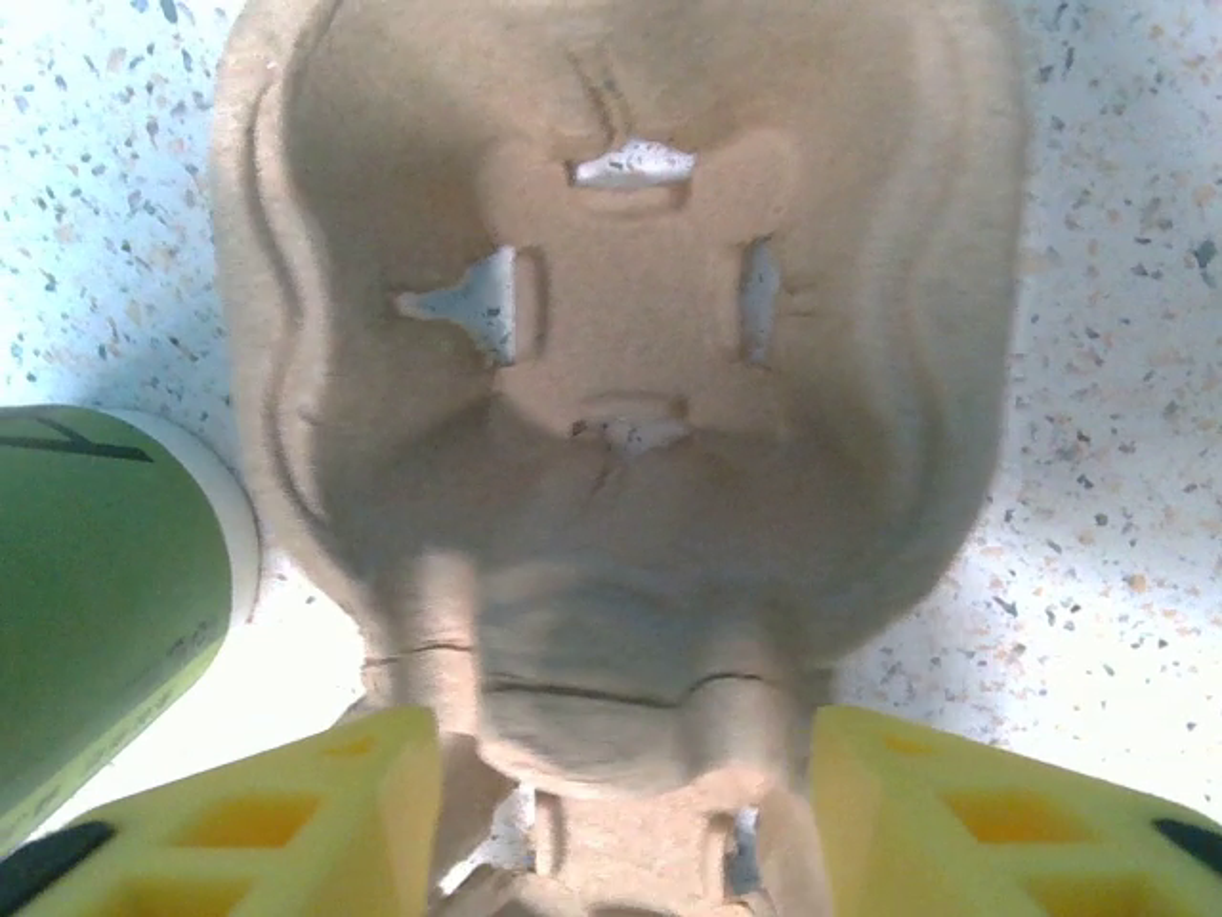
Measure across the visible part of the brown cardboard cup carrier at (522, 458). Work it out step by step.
Physical span ≈ 10.5 cm
Edge pixels: (241, 458), (995, 458)
Span in pixels = 995 - 241 = 754 px
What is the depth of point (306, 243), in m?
0.104
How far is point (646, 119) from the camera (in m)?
0.117
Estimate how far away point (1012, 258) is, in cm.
9.0
